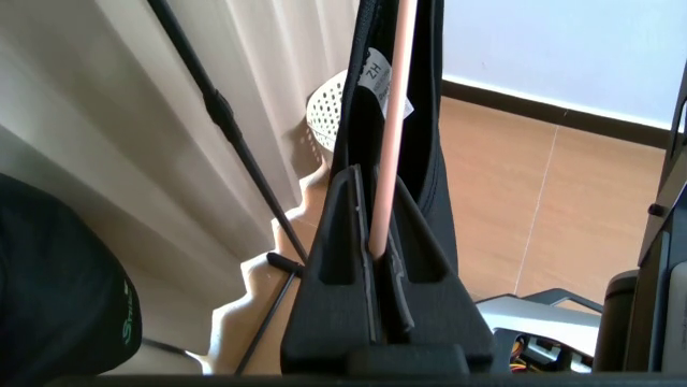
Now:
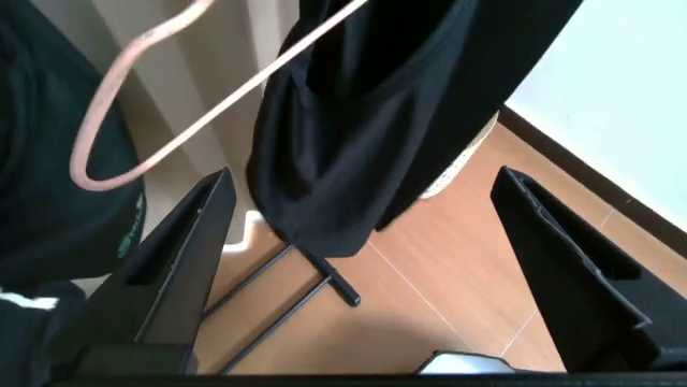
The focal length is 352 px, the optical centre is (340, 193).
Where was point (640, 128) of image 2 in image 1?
[545, 50]
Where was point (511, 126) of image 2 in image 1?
[443, 91]
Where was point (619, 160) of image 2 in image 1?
[543, 83]
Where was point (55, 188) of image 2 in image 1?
[46, 299]
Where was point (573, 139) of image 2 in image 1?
[498, 80]
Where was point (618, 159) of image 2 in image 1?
[542, 82]
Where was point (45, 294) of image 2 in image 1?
out of view
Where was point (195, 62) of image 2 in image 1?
[132, 150]
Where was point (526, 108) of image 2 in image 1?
[448, 70]
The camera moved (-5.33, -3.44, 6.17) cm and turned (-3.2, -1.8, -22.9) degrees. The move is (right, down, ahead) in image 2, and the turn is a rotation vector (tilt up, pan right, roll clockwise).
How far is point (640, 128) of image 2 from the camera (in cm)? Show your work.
In image 1: (545, 50)
Lens distortion: small
Corrected for the turn = (545, 50) rotated by (3.2, 1.8, 22.9) degrees = (609, 122)
Parallax in x = 609 − 640 = -31 px
Pixels from centre = 609 − 340 = 269 px
Depth = (focal length × move right − pixels from centre × move ahead) ÷ parallax = (352 × (-5.33) − 269 × 6.17) ÷ (-31) = (-1876.16 − 1659.73) ÷ (-31) = -3535.89 ÷ (-31) = 114.1 cm
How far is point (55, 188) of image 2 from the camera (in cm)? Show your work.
In image 1: (46, 299)
Lens distortion: small
Corrected for the turn = (46, 299) rotated by (3.2, 1.8, 22.9) degrees = (52, 160)
Parallax in y = 160 − 188 = -28 px
Pixels from centre = 160 − 193 = -33 px
Depth = (focal length × move down − pixels from centre × move ahead) ÷ parallax = (352 × (-3.44) − (-33) × 6.17) ÷ (-28) = (-1210.88 − (-203.61)) ÷ (-28) = -1007.27 ÷ (-28) = 36.0 cm
